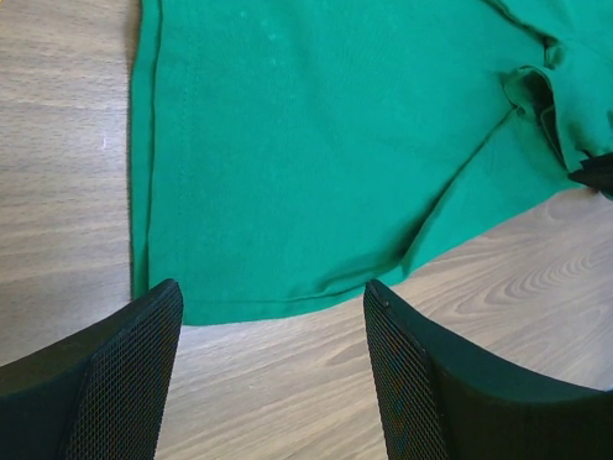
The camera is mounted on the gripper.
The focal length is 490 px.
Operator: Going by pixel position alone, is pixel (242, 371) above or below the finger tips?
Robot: below
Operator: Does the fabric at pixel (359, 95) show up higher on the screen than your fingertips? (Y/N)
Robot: Y
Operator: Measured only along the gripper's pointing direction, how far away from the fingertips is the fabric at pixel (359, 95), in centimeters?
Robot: 17.2 cm
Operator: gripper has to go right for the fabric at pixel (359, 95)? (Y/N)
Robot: Y
